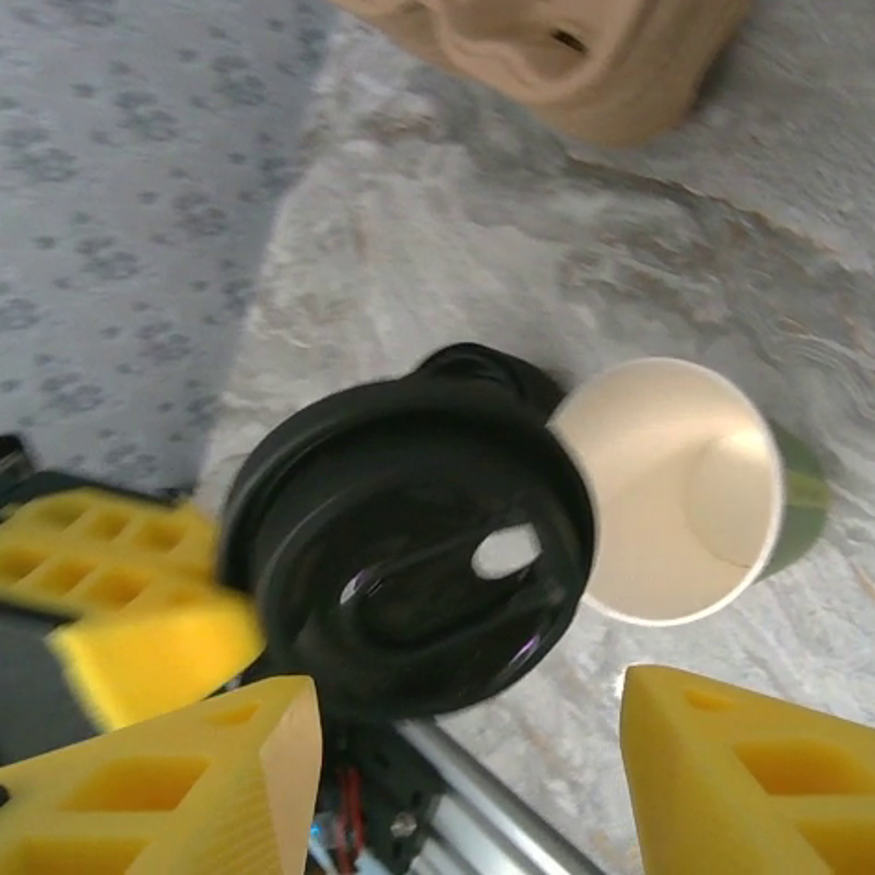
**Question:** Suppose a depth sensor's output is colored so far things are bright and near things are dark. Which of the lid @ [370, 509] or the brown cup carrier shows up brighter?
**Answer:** The brown cup carrier.

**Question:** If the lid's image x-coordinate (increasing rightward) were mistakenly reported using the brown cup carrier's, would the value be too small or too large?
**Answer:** Too large.

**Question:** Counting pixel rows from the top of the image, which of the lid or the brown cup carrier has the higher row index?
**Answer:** The lid.

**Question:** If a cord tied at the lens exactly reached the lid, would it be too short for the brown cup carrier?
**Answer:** Yes.

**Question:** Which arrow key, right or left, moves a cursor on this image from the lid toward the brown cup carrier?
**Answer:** Right.

